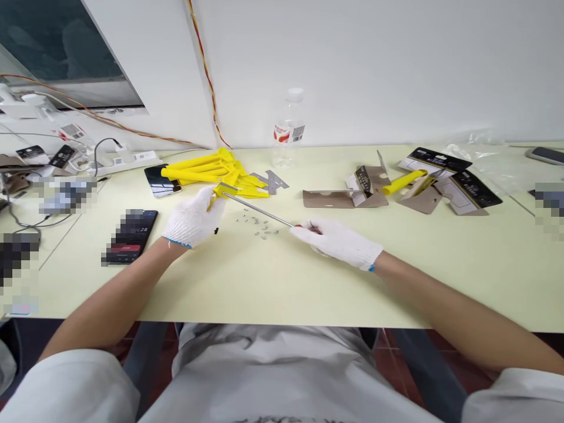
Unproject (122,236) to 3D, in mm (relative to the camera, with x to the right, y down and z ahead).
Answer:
(-329, 69, 328)

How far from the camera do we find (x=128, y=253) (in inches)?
12.54

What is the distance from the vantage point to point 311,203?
0.469m

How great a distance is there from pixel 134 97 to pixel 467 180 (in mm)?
911

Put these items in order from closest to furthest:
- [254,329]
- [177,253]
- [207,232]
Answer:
[177,253]
[207,232]
[254,329]

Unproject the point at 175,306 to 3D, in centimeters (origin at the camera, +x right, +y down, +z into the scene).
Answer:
(-18.0, 21.4, 28.5)

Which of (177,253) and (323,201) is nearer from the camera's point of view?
(177,253)

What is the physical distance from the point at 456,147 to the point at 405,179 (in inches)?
8.80

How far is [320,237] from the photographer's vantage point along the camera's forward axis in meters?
0.318

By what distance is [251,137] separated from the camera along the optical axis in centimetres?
59.2

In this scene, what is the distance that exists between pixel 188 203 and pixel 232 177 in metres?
0.223

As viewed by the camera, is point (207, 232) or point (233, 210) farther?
point (233, 210)

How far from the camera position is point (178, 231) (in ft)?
0.887

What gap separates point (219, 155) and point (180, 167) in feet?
0.402

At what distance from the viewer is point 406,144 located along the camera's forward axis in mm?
703

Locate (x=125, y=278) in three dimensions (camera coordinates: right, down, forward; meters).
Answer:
(-0.226, 0.129, 0.230)

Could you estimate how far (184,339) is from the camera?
0.399 metres

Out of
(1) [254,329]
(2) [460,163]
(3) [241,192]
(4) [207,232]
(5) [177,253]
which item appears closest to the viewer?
(5) [177,253]

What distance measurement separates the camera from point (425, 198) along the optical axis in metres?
0.525

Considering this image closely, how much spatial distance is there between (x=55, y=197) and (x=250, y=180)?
0.523 m

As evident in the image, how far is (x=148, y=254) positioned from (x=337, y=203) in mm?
417

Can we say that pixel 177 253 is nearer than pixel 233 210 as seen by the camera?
Yes

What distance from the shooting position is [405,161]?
0.579 m
